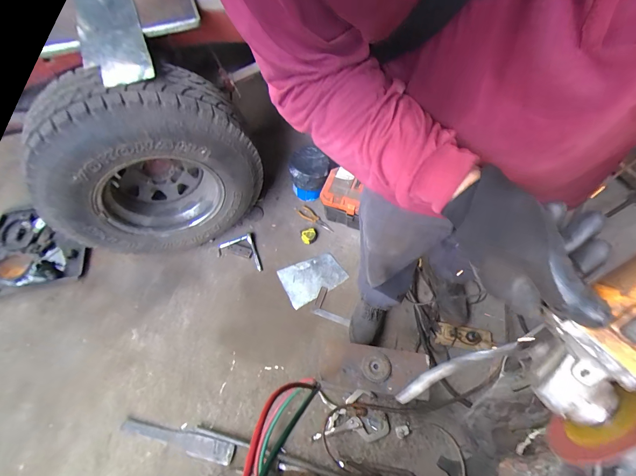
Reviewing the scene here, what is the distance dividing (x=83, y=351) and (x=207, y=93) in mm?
1035

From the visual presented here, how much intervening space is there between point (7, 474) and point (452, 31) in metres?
1.618

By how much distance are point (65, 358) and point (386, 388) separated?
111.2 cm

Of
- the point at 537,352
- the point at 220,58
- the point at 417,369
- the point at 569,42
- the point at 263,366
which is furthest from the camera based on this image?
the point at 220,58

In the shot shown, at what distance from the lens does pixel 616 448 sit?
222 millimetres

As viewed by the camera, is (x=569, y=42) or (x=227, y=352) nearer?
(x=569, y=42)

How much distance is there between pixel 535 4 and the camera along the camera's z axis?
0.187 m

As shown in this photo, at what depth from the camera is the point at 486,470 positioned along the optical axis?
3.287ft

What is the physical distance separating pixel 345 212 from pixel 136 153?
80.4 cm

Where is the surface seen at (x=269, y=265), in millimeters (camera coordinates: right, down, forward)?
(-218, 124, 1398)

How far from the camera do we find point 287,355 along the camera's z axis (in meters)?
1.189

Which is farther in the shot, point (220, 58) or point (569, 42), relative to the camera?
point (220, 58)

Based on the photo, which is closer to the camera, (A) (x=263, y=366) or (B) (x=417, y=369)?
(B) (x=417, y=369)

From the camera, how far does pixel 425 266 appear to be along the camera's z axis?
1311 millimetres

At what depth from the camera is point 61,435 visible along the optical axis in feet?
3.323

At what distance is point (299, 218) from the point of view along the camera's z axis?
5.020 ft

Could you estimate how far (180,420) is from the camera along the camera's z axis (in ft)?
3.549

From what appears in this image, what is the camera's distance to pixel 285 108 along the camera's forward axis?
361 mm

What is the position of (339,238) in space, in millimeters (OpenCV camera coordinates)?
(102, 1, 1456)

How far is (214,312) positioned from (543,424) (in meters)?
1.164

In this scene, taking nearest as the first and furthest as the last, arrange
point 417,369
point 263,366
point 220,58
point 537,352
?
point 537,352
point 417,369
point 263,366
point 220,58

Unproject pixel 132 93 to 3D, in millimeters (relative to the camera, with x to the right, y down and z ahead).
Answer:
(-540, -422, 909)

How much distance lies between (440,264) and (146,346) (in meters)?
1.148
